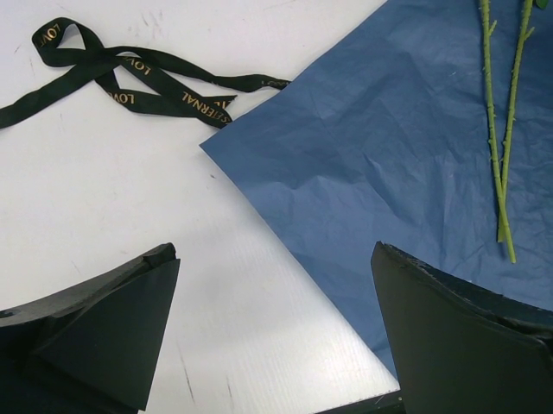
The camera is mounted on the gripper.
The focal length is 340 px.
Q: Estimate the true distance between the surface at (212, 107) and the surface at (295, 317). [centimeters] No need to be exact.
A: 25 cm
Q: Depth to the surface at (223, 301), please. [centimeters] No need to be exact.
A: 37 cm
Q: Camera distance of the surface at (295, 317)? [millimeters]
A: 360 mm
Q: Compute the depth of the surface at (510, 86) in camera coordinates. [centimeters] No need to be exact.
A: 37 cm
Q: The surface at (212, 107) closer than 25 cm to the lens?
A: No
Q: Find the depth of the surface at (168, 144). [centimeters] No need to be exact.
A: 38 cm
